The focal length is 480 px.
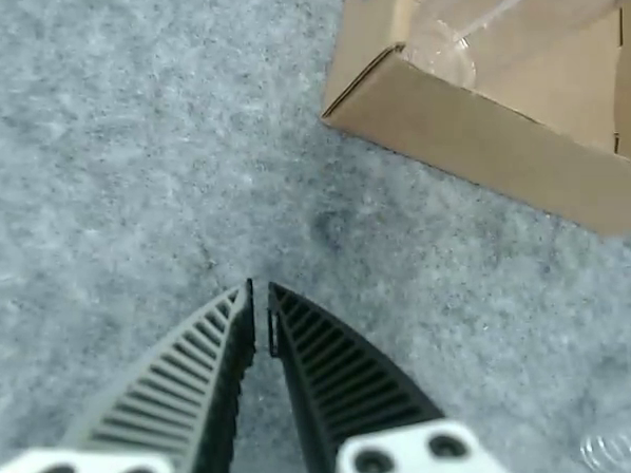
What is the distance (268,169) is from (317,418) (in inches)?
4.04

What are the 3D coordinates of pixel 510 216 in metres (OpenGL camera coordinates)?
(0.081, 0.008, -0.200)

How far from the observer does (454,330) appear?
0.18 metres

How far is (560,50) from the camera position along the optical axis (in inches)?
8.89

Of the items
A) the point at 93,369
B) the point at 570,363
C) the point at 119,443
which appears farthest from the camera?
the point at 570,363

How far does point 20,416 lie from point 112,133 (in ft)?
0.30

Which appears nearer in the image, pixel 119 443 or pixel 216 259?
pixel 119 443

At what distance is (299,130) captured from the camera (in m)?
0.18

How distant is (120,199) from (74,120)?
0.096 feet

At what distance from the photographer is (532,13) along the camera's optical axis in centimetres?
22.2

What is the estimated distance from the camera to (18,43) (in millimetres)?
154

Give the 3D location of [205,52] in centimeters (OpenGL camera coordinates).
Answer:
(-4.0, 6.6, -17.2)

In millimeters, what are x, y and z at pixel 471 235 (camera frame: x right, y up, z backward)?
(63, 0, -193)

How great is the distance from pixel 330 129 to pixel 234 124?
36 mm

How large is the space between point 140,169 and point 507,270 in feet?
0.48

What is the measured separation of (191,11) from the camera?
0.17 metres

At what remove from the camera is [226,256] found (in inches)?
6.34

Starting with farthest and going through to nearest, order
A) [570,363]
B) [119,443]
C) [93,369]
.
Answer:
[570,363]
[93,369]
[119,443]

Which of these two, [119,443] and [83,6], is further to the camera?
[83,6]

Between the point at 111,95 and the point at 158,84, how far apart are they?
0.02 meters

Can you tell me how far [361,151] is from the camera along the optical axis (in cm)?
18.4

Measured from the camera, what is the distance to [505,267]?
7.68 inches

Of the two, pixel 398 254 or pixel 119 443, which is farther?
pixel 398 254
